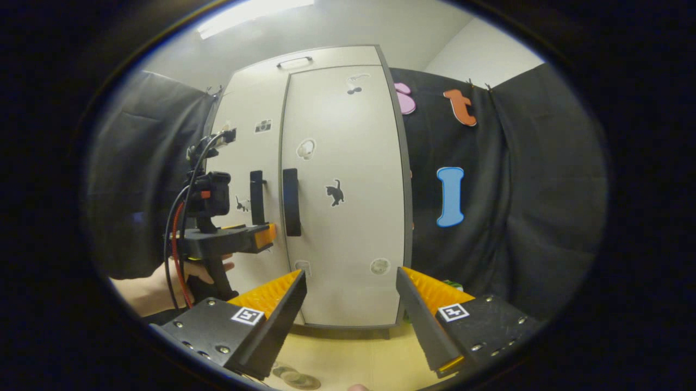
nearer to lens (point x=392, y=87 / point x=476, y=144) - point x=392, y=87
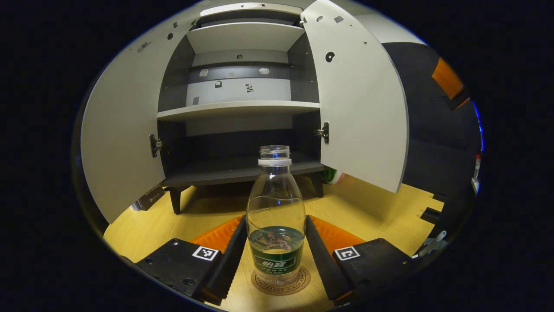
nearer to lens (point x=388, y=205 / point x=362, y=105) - point x=362, y=105
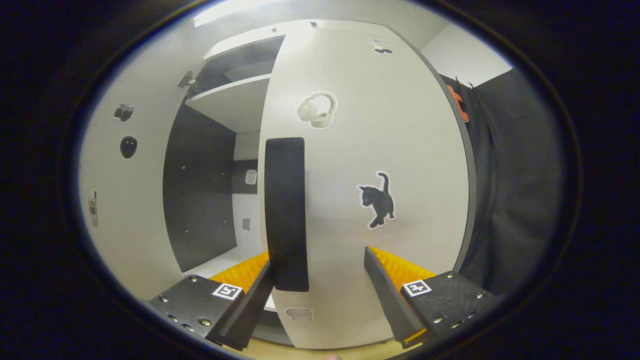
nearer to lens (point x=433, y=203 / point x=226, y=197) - point x=433, y=203
